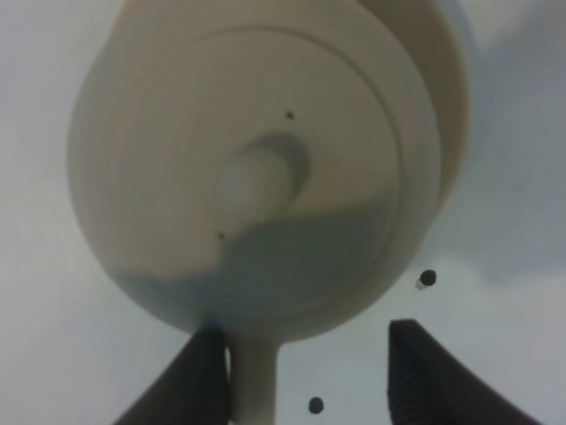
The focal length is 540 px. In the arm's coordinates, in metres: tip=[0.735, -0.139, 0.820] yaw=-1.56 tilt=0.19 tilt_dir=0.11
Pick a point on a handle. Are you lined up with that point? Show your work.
Handle: pixel (255, 382)
Spot straight below the gripper: (289, 264)
Offset right in the picture ≈ -0.009 m
Offset up in the picture ≈ -0.007 m
Picture right, in the arm's axes = (cos(yaw), sin(yaw)) = (cos(-1.56), sin(-1.56)) = (0.011, -1.000)
Picture up, in the arm's axes = (-sin(yaw), cos(yaw)) = (1.000, 0.011)
Move = offset right × picture right + offset up × picture up = -0.009 × (0.011, -1.000) + (-0.007) × (1.000, 0.011) = (-0.007, 0.009) m
New position = tip + move = (0.735, -0.139) + (-0.007, 0.009) = (0.728, -0.130) m
Distance to move = √((-0.007)² + 0.009²) = 0.011 m
Lined up (within 0.02 m)? 0.011 < 0.02, so yes
